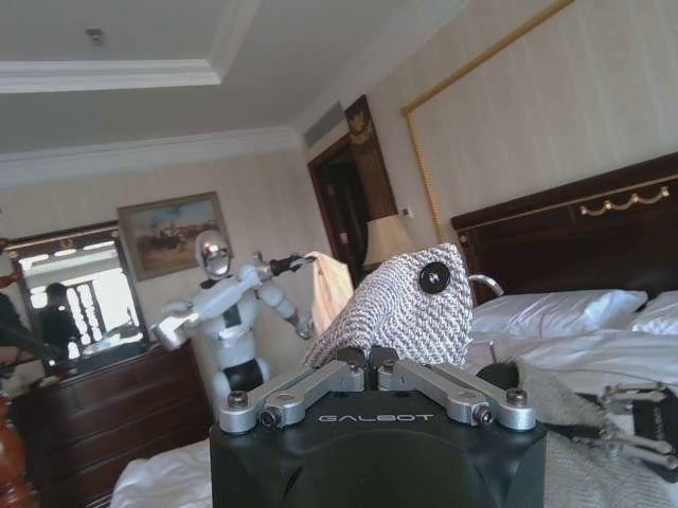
Input: From the viewpoint of this shot, is the spot at (384, 174) under 20 feet away? Yes or no?
Output: yes
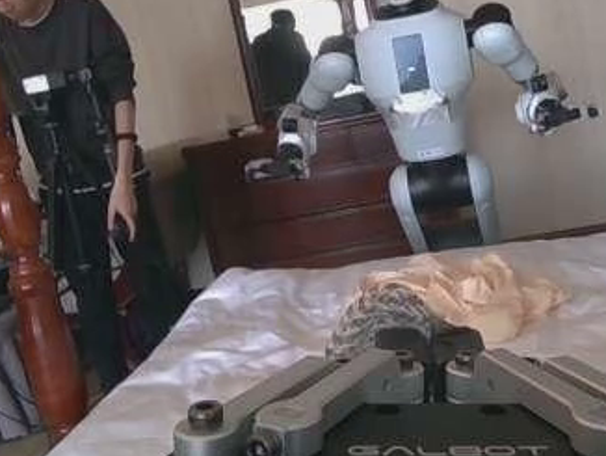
Input: From the viewpoint of this shot, is the spot at (218, 97) under 30 feet away? Yes or no?
Output: yes
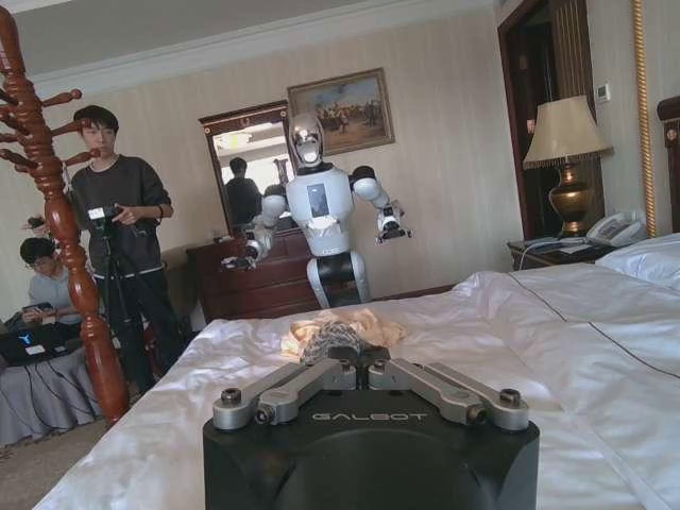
Input: From the viewpoint of this shot, is the spot at (362, 48) under 27 feet away? Yes or no?
Output: yes
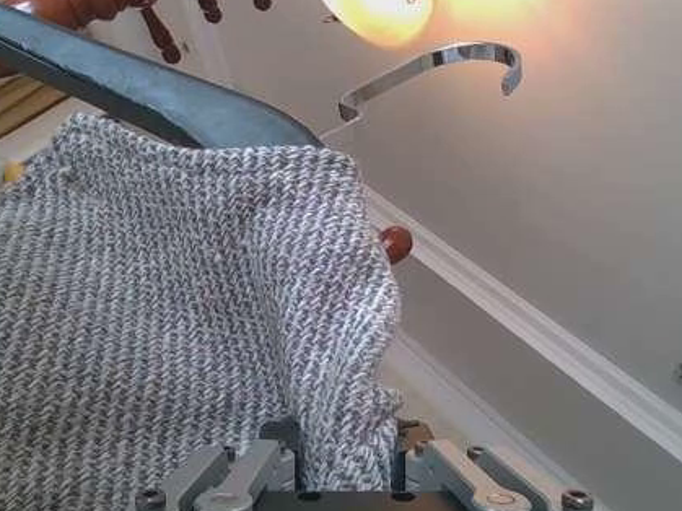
Input: From the viewpoint of this shot, is the spot at (303, 100) under 6 feet away? Yes or no?
Output: no
